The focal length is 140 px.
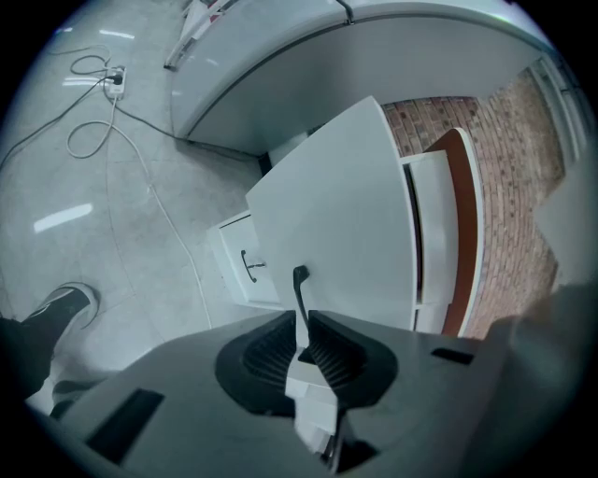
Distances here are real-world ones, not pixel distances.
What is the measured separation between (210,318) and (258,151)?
2.793 ft

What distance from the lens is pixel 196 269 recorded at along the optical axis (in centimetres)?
41.8

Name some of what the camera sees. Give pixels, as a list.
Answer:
- dark drawer handle (299, 285)

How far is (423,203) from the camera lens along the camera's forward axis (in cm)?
20.5

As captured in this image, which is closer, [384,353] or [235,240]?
[384,353]

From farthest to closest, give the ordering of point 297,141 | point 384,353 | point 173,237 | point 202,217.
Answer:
point 297,141 > point 202,217 > point 173,237 > point 384,353

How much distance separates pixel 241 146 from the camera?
1.952ft

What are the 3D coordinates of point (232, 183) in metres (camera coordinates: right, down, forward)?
(-0.321, -0.269, 0.601)

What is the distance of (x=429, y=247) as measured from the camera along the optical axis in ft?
0.715

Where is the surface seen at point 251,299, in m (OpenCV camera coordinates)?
(-0.178, 0.216, 0.480)

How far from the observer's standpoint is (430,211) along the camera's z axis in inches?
7.99

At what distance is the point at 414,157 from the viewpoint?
192 millimetres

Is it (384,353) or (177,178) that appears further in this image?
(177,178)

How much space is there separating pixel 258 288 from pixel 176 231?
33.4 cm

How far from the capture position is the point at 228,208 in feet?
1.872

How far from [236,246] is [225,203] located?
9.91 inches

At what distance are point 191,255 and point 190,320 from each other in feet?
0.723

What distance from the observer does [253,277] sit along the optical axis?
17.28 inches
